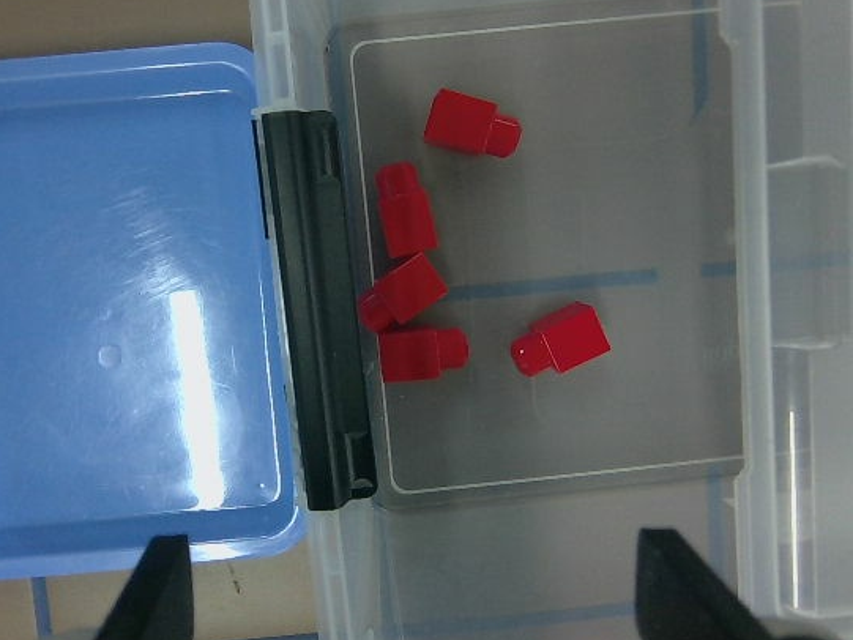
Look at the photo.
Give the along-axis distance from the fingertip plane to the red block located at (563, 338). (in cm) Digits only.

31.0

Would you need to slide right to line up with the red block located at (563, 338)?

Yes.

